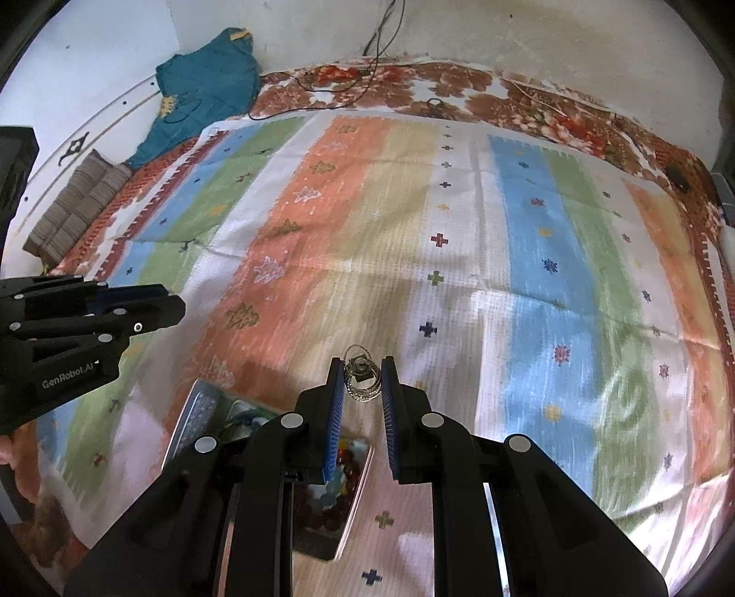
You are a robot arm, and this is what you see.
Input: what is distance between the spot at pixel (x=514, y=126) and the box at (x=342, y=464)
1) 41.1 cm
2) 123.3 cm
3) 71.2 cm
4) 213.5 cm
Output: 3
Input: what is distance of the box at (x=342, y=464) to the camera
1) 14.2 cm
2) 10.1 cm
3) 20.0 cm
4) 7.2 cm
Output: 3
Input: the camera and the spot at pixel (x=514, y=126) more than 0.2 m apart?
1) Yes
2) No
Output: 1
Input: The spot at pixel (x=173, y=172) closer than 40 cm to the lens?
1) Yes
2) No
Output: 2
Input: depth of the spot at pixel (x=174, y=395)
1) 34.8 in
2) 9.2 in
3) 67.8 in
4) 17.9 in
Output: 2
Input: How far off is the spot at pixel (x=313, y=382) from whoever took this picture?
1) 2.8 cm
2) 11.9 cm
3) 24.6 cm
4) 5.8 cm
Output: 3
